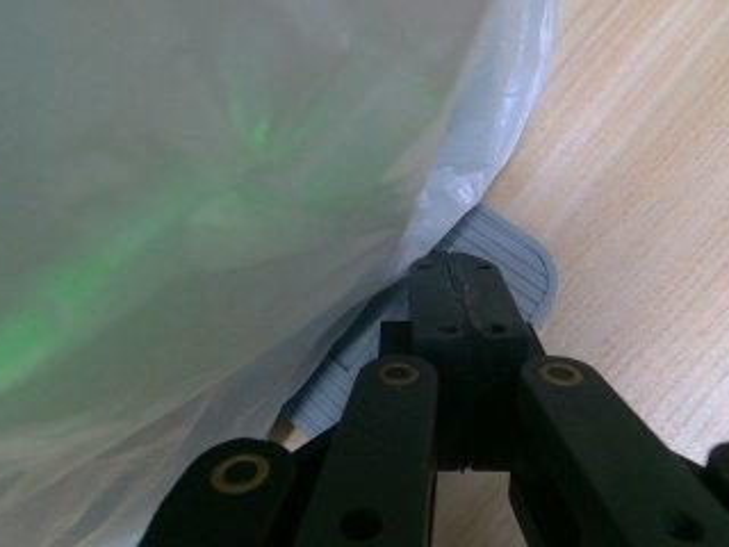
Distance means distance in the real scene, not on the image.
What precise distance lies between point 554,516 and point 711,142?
109mm

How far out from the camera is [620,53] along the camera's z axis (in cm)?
13.7

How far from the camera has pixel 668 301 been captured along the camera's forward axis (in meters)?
0.11

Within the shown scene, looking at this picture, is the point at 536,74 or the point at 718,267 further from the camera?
the point at 536,74

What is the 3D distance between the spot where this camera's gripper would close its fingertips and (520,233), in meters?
0.03

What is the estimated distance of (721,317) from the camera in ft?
0.34

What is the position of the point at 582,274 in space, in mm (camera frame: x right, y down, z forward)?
(54, 0, 117)

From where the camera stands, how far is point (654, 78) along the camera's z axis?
131mm

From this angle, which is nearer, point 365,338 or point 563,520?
point 563,520

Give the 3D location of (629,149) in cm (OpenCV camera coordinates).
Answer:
(7.1, -3.3, 12.5)

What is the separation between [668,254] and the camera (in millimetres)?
113

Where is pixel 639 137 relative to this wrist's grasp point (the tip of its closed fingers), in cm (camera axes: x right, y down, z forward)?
(5.3, -4.4, 1.4)

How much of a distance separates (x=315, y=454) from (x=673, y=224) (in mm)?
104

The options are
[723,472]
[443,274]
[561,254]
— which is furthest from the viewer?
[561,254]

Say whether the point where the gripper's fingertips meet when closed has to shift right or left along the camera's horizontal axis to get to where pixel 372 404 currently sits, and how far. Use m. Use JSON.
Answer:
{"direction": "left", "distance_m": 0.019}

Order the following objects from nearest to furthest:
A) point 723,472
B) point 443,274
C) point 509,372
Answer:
point 723,472
point 509,372
point 443,274

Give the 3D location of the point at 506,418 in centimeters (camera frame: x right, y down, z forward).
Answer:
(2.3, 2.3, 7.6)

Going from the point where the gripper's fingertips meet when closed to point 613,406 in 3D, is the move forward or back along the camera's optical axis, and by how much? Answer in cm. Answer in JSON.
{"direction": "back", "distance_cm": 5.2}

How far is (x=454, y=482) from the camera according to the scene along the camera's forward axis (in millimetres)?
109

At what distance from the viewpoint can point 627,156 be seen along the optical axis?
0.12 metres

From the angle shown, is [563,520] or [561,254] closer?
[563,520]

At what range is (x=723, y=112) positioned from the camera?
12.2cm

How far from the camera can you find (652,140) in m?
0.12

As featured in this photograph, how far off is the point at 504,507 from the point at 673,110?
0.363 feet

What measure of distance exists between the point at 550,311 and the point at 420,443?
0.240ft

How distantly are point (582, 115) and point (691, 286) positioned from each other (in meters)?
0.06
